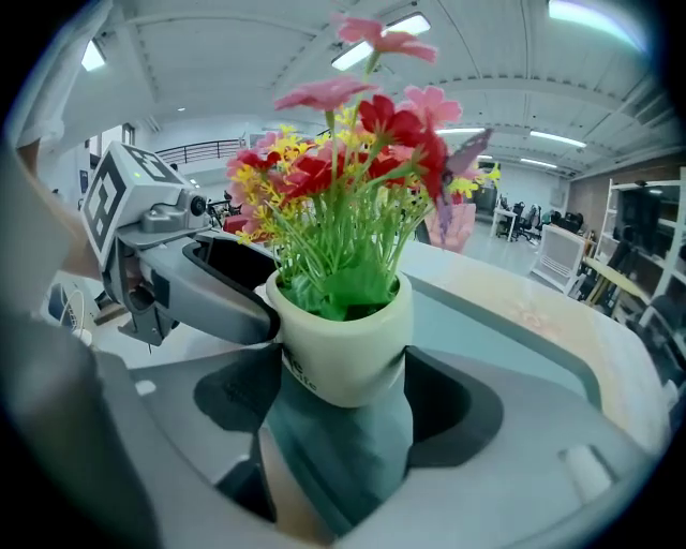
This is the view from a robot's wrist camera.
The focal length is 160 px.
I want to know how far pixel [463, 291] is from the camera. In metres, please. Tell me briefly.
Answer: Pixel [463, 291] lies at roughly 0.224 m from the camera.
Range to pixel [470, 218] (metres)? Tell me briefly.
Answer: The range from the camera to pixel [470, 218] is 1.587 m.
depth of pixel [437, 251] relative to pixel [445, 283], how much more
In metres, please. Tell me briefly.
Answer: From the camera, pixel [437, 251] is more distant than pixel [445, 283] by 0.134 m.
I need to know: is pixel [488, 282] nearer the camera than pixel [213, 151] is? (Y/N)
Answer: Y
